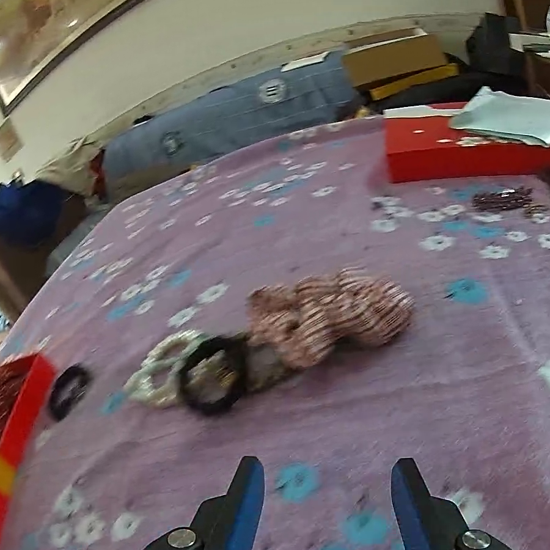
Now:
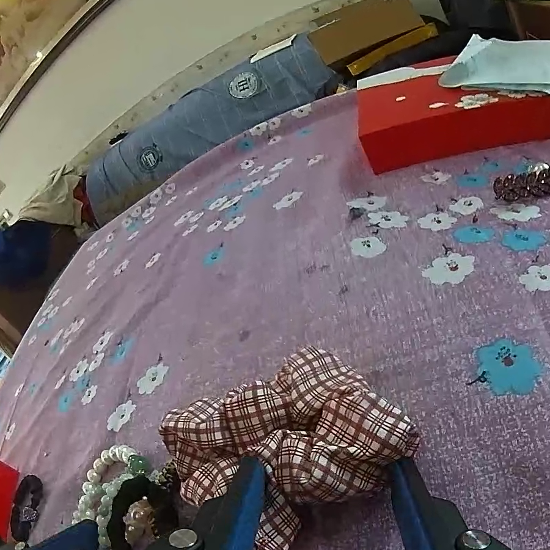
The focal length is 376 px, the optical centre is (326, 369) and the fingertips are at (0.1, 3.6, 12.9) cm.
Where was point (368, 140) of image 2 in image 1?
[391, 158]
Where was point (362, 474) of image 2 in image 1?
[383, 319]
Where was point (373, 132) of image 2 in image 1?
[395, 153]
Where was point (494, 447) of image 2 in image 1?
[456, 324]
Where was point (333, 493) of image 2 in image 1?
[365, 325]
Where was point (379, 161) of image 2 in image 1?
[397, 174]
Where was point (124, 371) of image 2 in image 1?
[183, 290]
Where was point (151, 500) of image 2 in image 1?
[226, 351]
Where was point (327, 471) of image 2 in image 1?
[363, 312]
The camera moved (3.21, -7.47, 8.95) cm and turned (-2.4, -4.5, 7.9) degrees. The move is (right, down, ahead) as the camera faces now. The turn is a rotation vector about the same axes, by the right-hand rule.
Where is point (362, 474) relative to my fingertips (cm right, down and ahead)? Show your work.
Match in image 1: (383, 319)
Lens distortion: small
Corrected for the turn = (383, 319) rotated by (2.4, 4.5, -7.9) degrees = (405, 292)
Disparity in y = 292 - 474 = -182 px
Pixels from centre = 292 - 369 = -77 px
Depth = (focal length * move down - pixels from centre * move ahead) / disparity = (376 * (-7.47) - (-77) * 8.95) / (-182) = (-2808.72 - (-689.15)) / (-182) = -2119.57 / (-182) = 11.6 cm
Right of the camera = (x - centre x) * depth / focal length = (362 - 326) * 11.6 / 376 = 1.1 cm
Down from the camera = (y - centre y) * depth / focal length = (474 - 369) * 11.6 / 376 = 3.2 cm
From the fingertips = (right, down, depth) - fingertips = (1.1, 3.2, 11.6) - (0.1, 3.6, 12.9) = (1.0, -0.4, -1.3) cm
Would closing now pinch that exact spot? yes
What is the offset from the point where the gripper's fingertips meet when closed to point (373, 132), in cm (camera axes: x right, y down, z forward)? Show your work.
Match in image 1: (395, 153)
Lens distortion: too large to triangulate
Estimated depth: about 23.5 cm
Right of the camera: about 3.4 cm
Down from the camera: about -17.4 cm
From the fingertips = (right, down, depth) - fingertips = (3.4, -17.4, 23.5) - (0.1, 3.6, 12.9) = (3.3, -21.0, 10.6) cm
Would closing now pinch that exact spot? no
